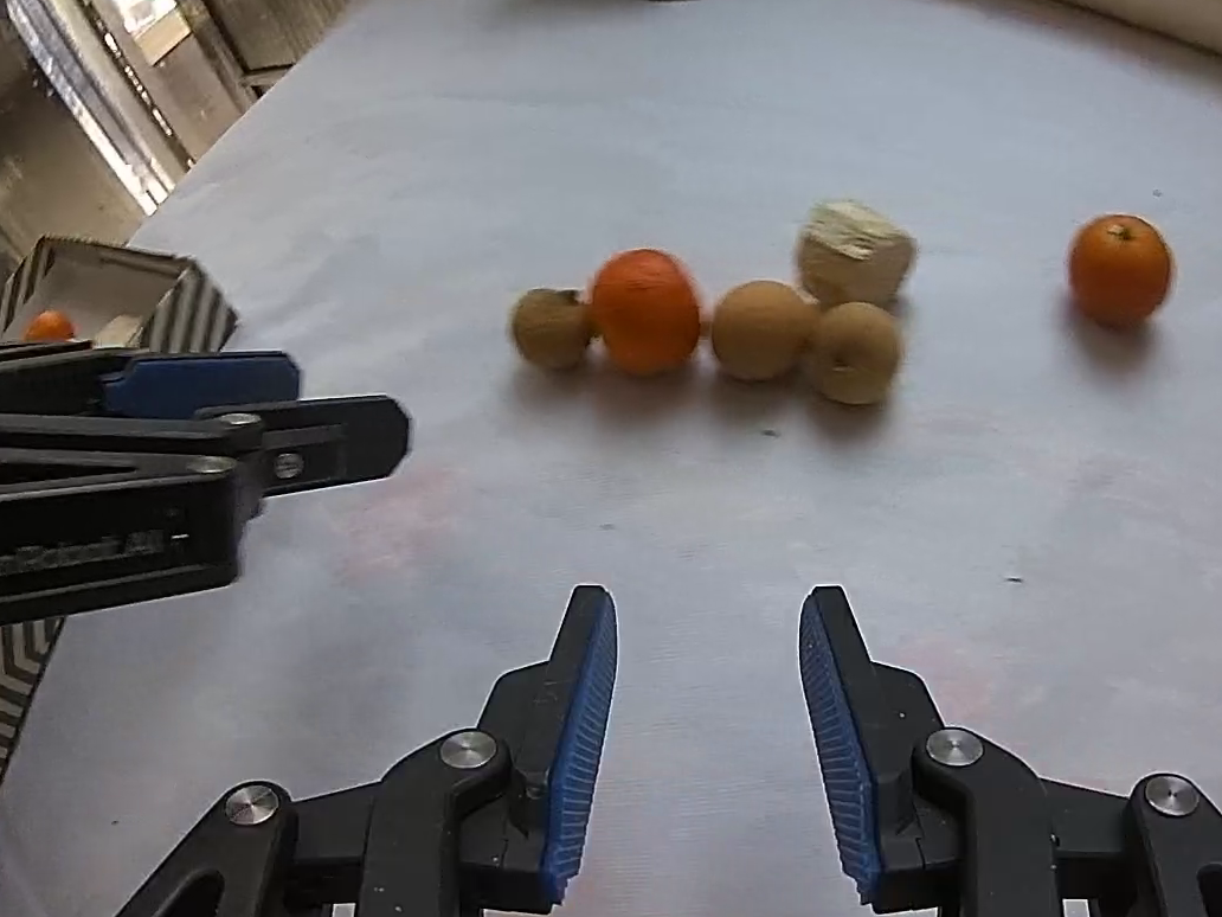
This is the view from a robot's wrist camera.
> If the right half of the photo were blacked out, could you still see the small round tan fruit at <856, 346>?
No
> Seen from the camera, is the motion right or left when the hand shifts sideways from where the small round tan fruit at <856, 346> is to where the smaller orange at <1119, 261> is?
Right
